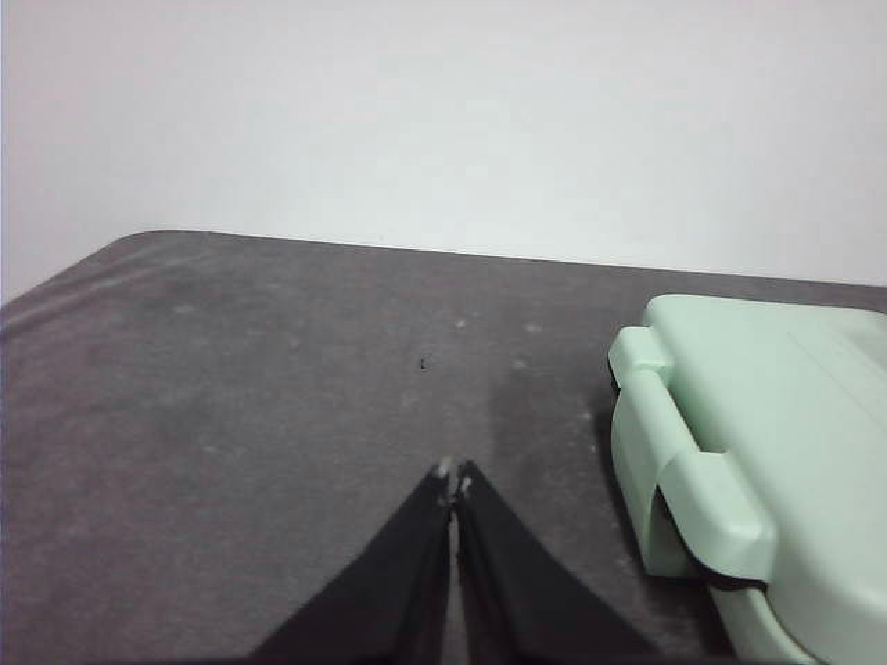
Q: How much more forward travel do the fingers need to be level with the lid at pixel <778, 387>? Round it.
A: 17 cm.
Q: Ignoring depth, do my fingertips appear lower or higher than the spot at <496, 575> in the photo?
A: Higher.
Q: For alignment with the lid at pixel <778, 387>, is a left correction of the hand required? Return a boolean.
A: False
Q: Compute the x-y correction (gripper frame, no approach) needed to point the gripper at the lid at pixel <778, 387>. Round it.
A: Right by 15 cm; down by 6 cm.
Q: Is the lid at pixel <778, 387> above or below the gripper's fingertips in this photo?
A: Above.
